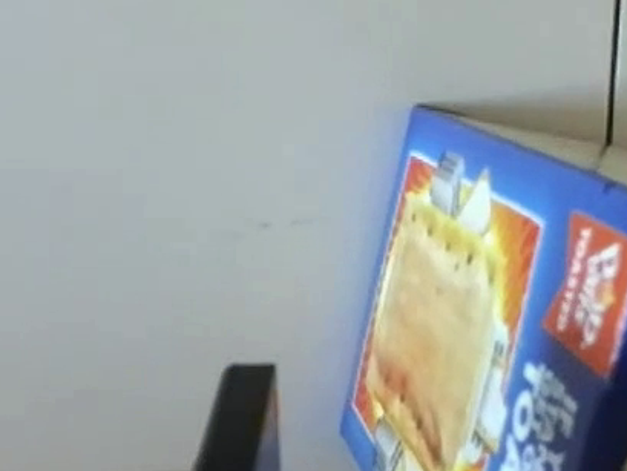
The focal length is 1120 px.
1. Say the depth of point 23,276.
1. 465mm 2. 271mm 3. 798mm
2
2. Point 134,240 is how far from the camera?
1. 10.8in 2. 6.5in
1
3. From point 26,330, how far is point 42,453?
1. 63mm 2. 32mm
2
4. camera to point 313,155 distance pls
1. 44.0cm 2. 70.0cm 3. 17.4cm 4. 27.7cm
4
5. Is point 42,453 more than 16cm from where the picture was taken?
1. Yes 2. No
1
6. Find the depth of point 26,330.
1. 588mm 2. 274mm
2
